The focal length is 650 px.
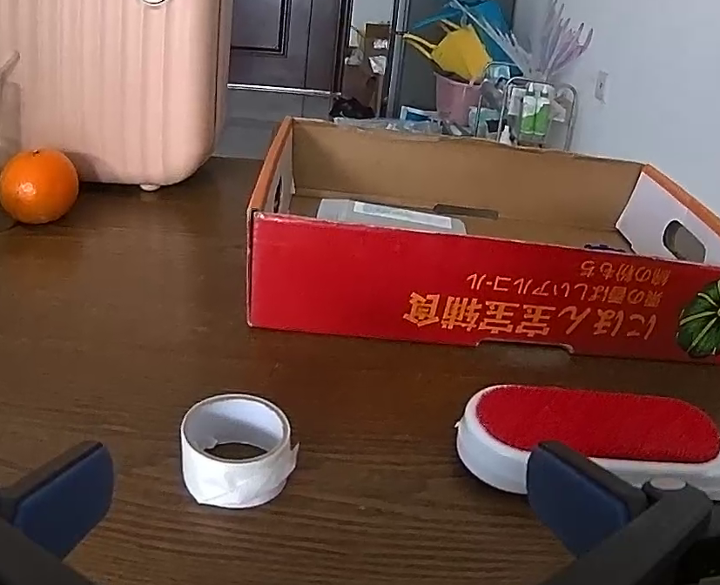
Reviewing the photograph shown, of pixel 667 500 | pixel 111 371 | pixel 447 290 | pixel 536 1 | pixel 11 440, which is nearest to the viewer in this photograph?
pixel 667 500

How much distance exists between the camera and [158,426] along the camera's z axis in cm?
28.0

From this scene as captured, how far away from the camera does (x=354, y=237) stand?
332 mm

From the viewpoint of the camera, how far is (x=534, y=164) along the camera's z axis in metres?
0.546

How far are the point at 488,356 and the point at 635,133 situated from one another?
57.72 inches

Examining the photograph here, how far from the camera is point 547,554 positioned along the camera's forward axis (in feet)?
0.782

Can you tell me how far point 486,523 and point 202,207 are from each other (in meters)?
0.353

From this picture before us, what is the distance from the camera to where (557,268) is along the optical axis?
34.3 centimetres

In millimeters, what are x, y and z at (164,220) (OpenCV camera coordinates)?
(-150, -55, 482)

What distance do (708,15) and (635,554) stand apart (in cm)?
150.3

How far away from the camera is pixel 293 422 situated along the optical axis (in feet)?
0.973

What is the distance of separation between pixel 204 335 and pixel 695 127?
4.314 feet

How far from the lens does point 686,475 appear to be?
9.97 inches

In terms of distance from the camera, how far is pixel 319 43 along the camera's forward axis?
4.506 meters

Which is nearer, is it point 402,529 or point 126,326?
point 402,529

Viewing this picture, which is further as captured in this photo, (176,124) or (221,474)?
(176,124)

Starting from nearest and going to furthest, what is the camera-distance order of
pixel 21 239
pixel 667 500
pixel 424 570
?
1. pixel 667 500
2. pixel 424 570
3. pixel 21 239

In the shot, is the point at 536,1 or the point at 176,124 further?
the point at 536,1

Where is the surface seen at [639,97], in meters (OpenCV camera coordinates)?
(0.746, -0.511, 1.563)

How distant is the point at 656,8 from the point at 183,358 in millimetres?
1621

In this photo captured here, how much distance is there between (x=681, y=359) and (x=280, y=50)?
4583 mm

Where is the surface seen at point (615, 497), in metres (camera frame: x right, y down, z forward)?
(0.044, 0.035, 0.102)

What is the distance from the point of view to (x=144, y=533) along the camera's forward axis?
0.226 m
